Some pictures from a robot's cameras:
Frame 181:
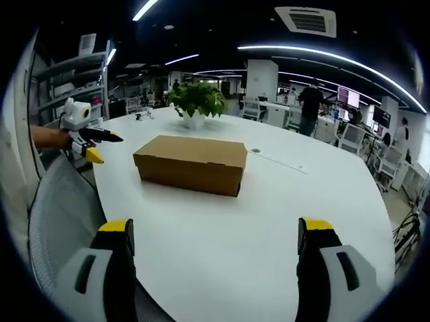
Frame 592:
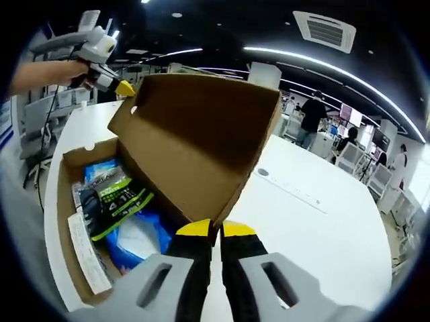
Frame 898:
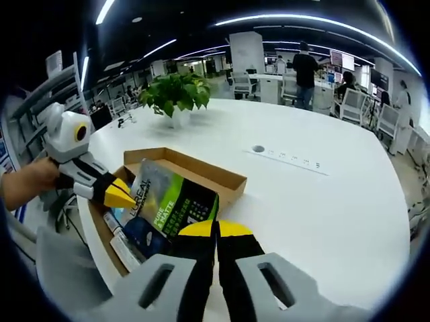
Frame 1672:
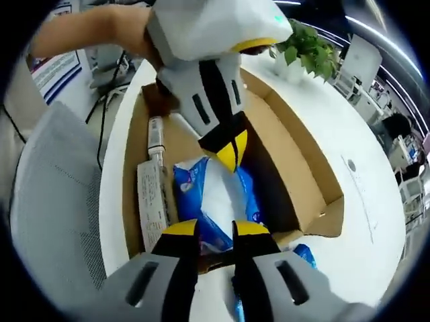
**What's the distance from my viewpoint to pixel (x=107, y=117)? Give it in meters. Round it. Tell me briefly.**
About 1.4 metres from the camera.

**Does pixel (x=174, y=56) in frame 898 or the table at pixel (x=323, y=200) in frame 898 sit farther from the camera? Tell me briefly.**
Pixel (x=174, y=56) in frame 898 lies farther out.

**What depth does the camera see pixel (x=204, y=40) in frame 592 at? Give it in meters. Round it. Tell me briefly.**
Close to 3.5 metres.

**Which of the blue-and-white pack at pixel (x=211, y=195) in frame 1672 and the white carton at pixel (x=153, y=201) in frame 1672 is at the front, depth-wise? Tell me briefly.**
The white carton.

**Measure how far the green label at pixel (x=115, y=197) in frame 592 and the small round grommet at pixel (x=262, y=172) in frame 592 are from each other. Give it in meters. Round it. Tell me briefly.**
About 0.4 metres.

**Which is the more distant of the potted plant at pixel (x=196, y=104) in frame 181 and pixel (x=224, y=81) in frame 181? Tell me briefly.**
Pixel (x=224, y=81) in frame 181 sits farther back.

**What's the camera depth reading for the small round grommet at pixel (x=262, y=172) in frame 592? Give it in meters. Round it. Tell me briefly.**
It's roughly 0.4 metres from the lens.

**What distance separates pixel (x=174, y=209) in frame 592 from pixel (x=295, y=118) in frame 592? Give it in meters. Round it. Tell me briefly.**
Looks like 3.2 metres.

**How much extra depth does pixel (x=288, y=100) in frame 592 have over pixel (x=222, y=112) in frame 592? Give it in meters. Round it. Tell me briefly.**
It's 4.5 metres farther away.

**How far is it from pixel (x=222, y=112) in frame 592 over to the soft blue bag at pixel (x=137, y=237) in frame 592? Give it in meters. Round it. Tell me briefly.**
Estimated: 0.2 metres.

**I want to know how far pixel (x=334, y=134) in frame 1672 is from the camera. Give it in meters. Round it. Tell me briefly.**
Its depth is about 0.3 metres.

